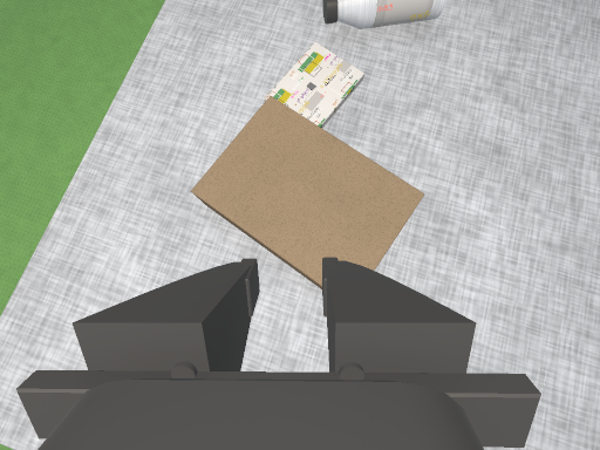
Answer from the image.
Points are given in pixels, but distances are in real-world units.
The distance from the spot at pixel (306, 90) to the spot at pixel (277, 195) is 149 mm.
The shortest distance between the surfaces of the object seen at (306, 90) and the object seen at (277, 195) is 9 mm.
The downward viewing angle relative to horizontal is 77 deg.
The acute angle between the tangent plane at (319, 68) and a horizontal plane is 0 deg.
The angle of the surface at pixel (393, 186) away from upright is 90 deg.
